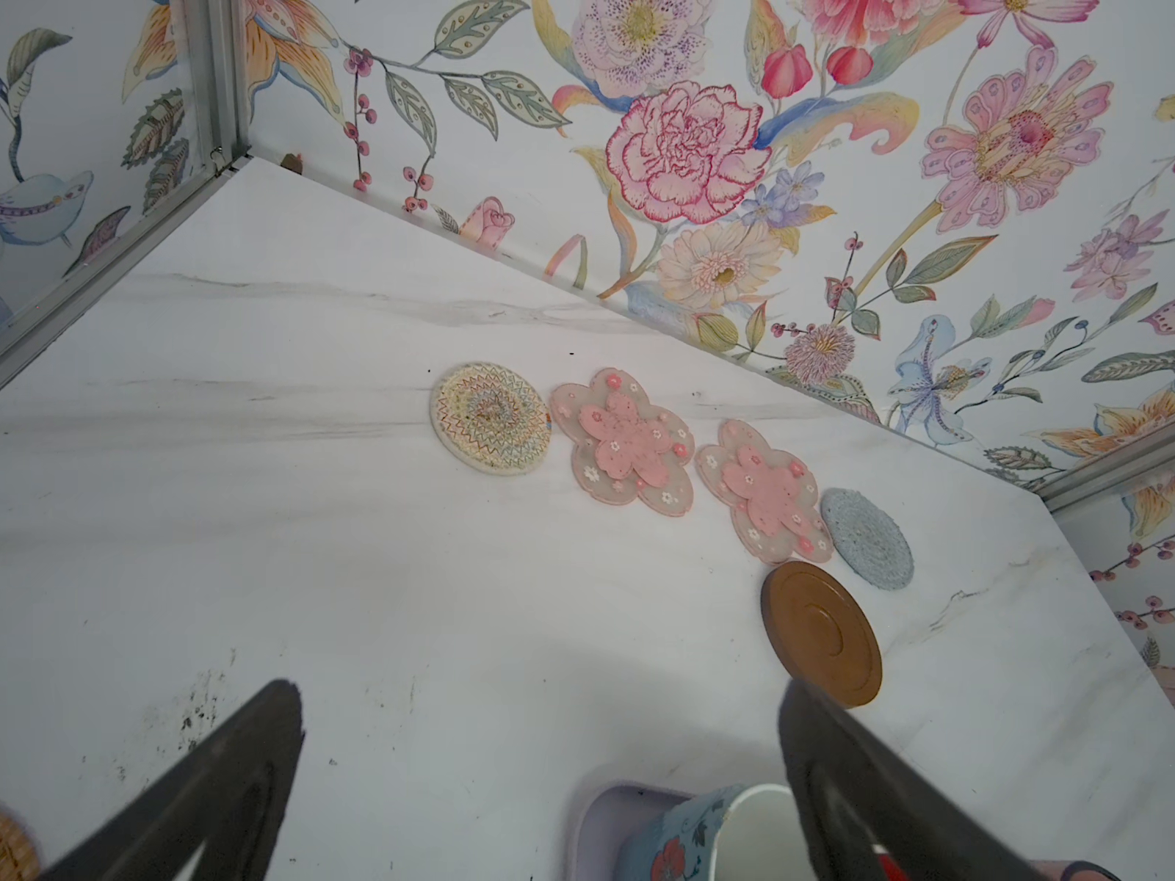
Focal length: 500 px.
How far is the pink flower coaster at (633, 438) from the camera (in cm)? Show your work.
Actual size ≈ 14.1 cm
Edge pixels: (601, 371), (653, 509)
Size in the image = √((653 - 601)² + (509 - 371)²) = 147 px
Distance from the camera = focal length × actual size / size in the image = 500 × 14.1 / 147 = 48.0 cm
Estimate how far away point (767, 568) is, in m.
0.436
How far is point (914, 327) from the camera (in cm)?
61.8
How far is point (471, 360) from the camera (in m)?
0.441
